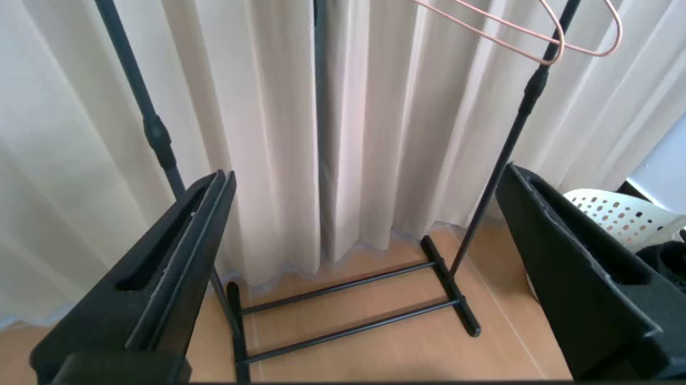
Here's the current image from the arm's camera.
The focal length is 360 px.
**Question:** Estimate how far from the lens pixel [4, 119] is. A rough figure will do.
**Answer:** 27 in from the camera.

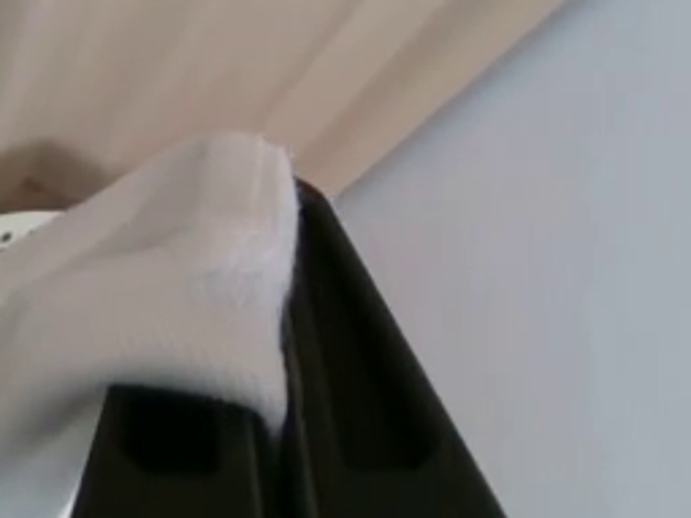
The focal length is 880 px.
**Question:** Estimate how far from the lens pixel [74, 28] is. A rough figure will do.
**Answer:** 38 in from the camera.

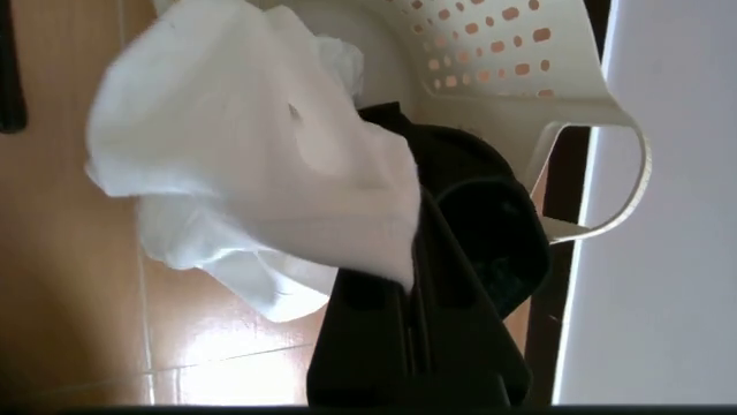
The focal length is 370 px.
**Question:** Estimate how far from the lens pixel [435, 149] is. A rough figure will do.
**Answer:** 13 in from the camera.

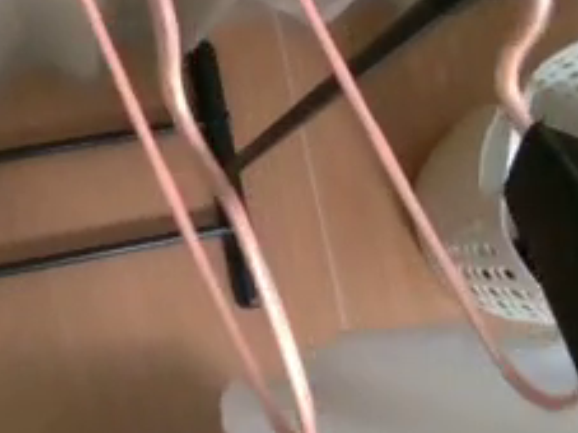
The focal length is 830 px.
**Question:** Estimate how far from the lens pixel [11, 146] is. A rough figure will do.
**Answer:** 47 in from the camera.

